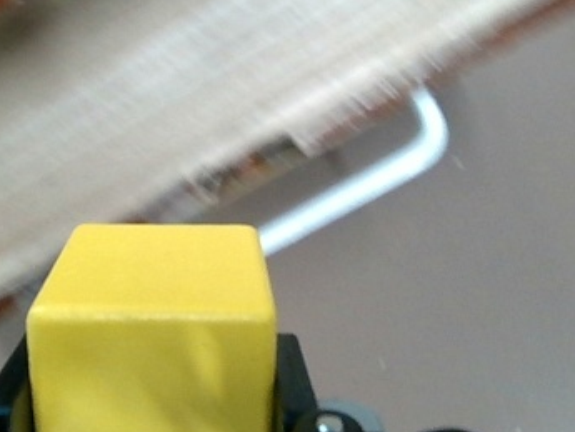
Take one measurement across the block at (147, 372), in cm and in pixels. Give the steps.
Actual size: about 5.1 cm
Opposite edges: (30, 372), (274, 372)
Apparent size = 274 - 30 = 244 px
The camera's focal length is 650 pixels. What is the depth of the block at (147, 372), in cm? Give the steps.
Depth = focal length * actual size / apparent size = 650 * 5.1 / 244 = 13.6 cm
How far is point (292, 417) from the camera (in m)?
0.119
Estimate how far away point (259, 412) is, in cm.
13.5
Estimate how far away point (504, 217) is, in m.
0.427
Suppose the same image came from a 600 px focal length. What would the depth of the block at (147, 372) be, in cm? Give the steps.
Depth = focal length * actual size / apparent size = 600 * 5.1 / 244 = 12.5 cm
